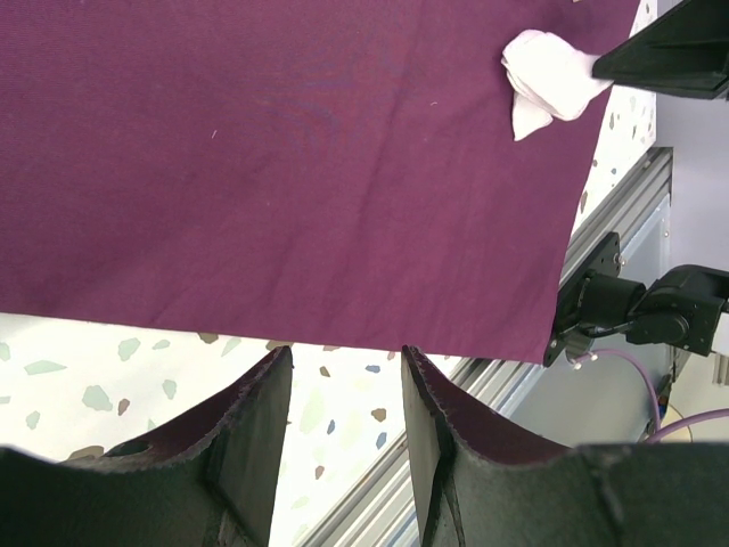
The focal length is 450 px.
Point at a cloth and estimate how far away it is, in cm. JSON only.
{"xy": [553, 82], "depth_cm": 33.2}
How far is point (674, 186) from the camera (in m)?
0.680
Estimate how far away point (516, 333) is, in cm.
46.4
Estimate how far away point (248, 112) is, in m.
0.229
